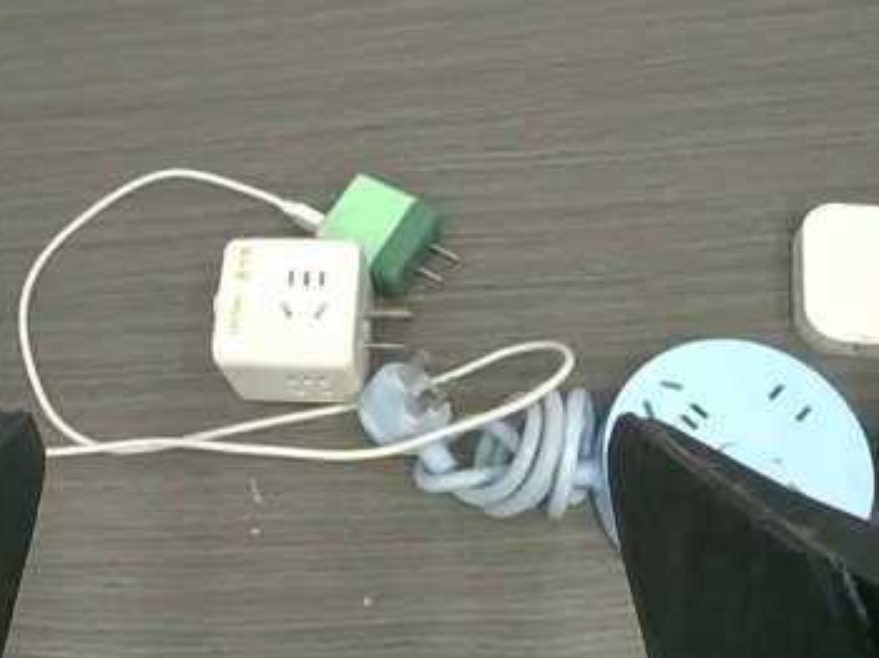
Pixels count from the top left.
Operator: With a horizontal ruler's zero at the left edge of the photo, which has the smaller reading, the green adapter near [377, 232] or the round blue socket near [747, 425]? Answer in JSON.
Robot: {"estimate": "the green adapter"}
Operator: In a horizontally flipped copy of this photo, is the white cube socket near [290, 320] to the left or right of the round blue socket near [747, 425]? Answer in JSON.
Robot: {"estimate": "right"}
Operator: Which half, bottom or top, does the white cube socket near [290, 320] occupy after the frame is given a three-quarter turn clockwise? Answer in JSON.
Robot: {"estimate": "bottom"}
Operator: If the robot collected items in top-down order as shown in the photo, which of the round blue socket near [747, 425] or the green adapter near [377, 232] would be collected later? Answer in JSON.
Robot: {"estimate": "the round blue socket"}
